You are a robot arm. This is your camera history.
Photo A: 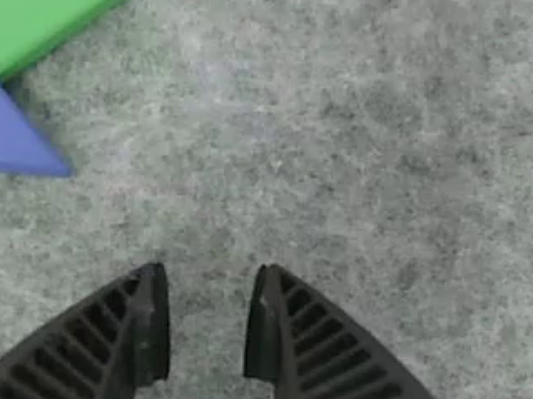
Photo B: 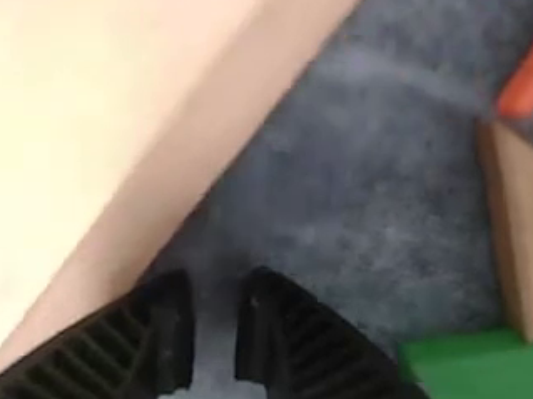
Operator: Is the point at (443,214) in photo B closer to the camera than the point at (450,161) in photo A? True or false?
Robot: True
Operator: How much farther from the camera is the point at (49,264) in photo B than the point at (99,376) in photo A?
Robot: 0.021 metres
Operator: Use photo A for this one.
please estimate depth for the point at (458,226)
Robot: 0.164 metres
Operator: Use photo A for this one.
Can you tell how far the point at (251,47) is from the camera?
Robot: 0.154 metres
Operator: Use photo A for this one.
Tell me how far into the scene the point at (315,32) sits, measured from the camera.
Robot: 0.158 metres
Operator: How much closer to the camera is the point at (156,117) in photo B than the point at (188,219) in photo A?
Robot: 0.028 metres
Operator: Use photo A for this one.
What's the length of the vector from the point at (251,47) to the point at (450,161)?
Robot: 0.050 metres
